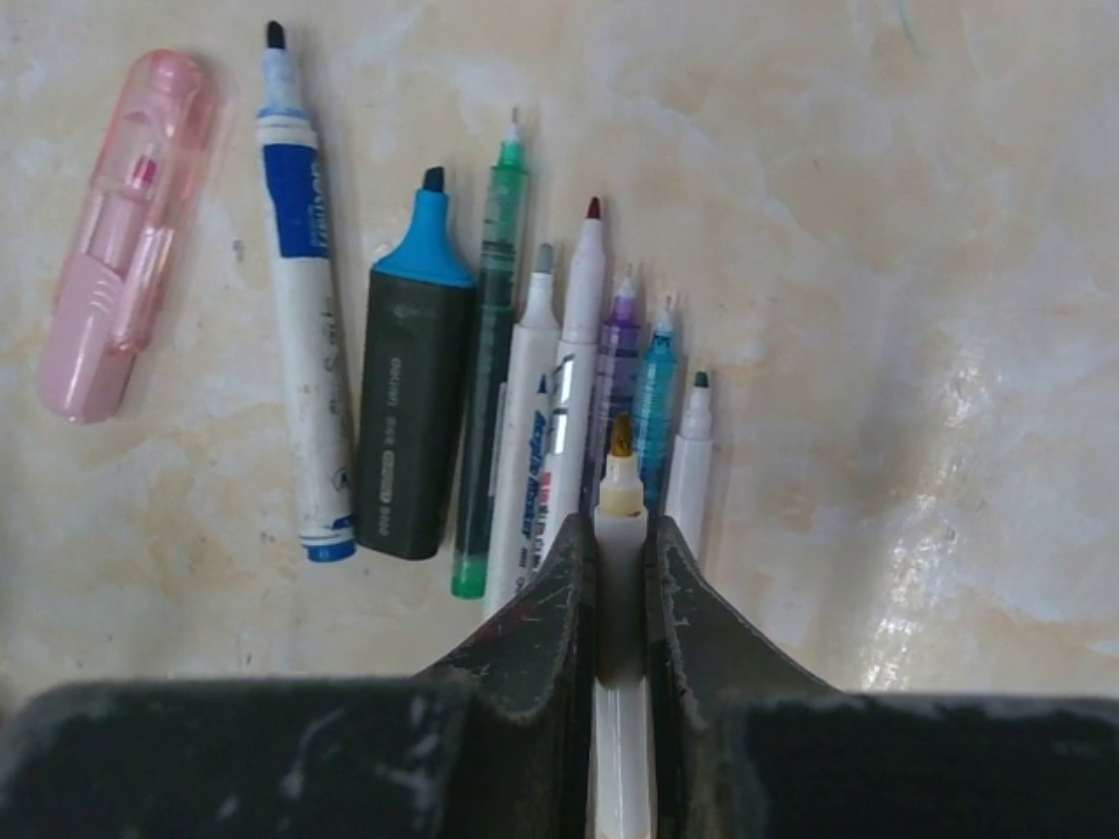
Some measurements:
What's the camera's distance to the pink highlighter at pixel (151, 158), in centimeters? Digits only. 19.9
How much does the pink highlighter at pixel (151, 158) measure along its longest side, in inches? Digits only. 4.3
